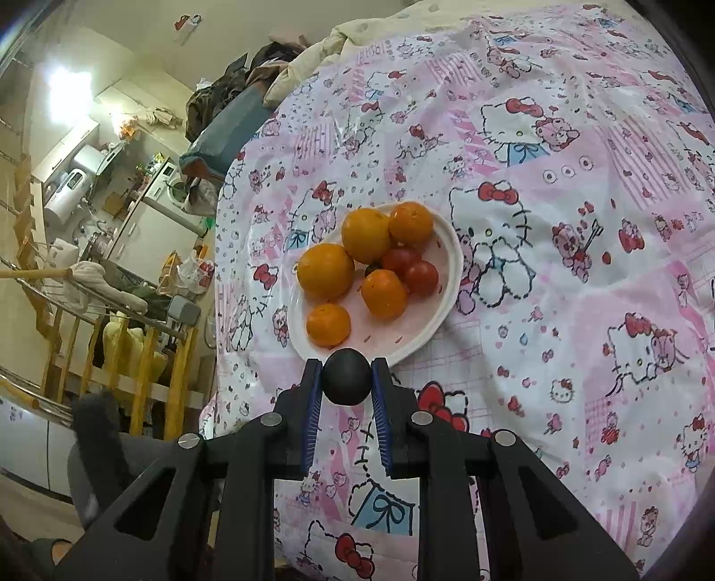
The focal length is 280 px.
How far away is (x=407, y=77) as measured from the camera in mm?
368

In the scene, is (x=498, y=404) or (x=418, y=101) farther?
(x=418, y=101)

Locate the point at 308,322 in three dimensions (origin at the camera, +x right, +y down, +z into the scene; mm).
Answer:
(-39, 25, 279)

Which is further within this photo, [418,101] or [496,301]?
[418,101]

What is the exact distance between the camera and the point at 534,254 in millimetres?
188

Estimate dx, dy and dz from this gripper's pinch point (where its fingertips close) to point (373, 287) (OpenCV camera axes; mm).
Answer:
(22, -45, 113)

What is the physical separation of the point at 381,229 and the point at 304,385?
199mm

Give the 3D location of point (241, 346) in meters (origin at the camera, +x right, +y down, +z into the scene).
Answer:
(-0.142, 0.065, 0.349)

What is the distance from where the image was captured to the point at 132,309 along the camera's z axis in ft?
3.712

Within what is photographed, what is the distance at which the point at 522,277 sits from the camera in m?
0.186

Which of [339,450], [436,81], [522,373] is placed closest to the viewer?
[522,373]

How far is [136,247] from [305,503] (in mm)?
2571

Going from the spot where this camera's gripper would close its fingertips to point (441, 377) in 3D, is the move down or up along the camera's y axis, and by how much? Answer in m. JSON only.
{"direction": "down", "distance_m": 0.027}

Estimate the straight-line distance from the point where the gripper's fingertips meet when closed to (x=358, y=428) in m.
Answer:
0.132

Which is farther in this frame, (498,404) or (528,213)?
(528,213)

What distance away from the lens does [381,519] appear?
162mm

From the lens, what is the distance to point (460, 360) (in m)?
0.198

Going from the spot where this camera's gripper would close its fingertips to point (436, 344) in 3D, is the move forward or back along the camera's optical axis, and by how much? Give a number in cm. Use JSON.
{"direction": "forward", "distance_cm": 8.9}

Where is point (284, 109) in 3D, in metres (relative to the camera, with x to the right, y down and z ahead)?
(-0.150, -0.455, 0.541)

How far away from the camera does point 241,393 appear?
32.3 cm

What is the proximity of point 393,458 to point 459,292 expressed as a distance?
181mm

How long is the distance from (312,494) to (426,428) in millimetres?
206

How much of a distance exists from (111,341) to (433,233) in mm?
1961

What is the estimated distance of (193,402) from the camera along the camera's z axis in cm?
131.3

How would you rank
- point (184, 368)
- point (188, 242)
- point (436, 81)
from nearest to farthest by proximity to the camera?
1. point (436, 81)
2. point (184, 368)
3. point (188, 242)

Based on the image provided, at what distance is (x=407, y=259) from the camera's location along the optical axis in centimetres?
25.4

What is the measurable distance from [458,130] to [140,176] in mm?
3190
